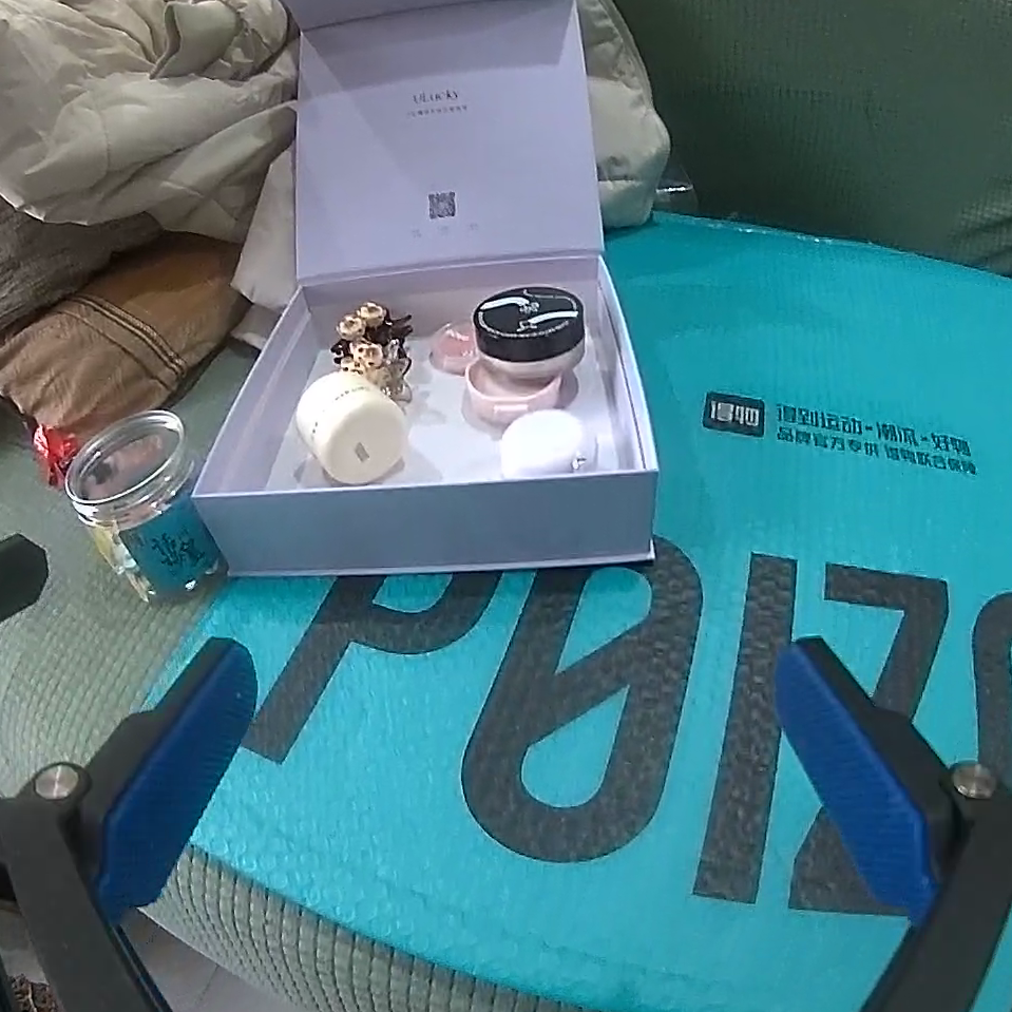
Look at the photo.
Question: Quick check: is the black printed lid less than 1.1in wide?
Answer: no

Question: To put the black printed lid where the jar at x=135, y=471 is, should it go right or left in the photo?
Answer: left

Question: Would a person carrying the jar over to the lilac gift box at x=445, y=151 have to move it toward the right or the left side of the photo?
Answer: right

